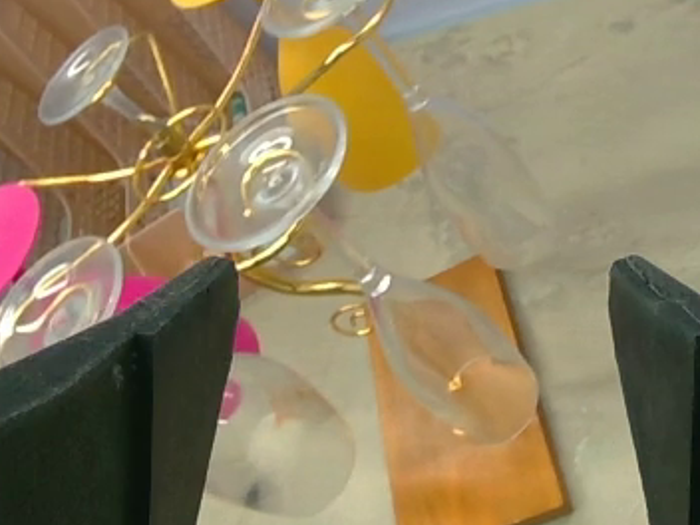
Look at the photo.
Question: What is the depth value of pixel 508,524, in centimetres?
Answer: 51.3

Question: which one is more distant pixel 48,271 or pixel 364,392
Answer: pixel 364,392

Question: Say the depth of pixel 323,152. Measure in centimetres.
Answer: 27.3

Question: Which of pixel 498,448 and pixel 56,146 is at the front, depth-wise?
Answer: pixel 498,448

